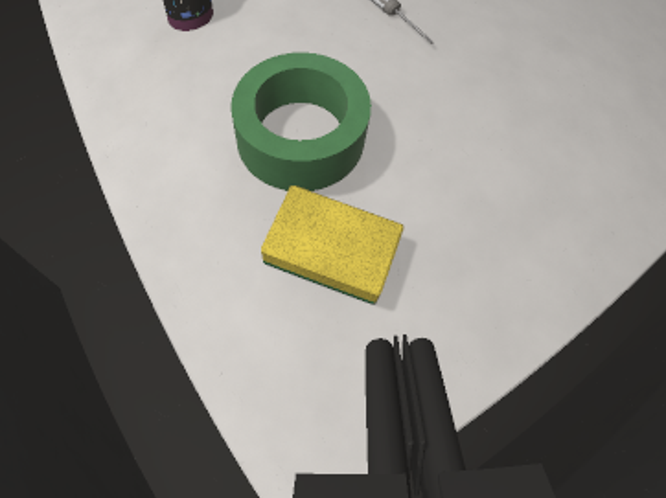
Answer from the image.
from the fingertips, is the roll of tape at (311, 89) under 30 centimetres away
Write 1 for yes and 0 for no.
Answer:
0
from the fingertips, is the sponge under 20 centimetres away
Write 1 for yes and 0 for no.
Answer:
0
from the fingertips, is the spot at (159, 90) under 20 centimetres away
Write 1 for yes and 0 for no.
Answer:
0
from the fingertips, is the spot at (381, 59) under 20 centimetres away
Write 1 for yes and 0 for no.
Answer:
0
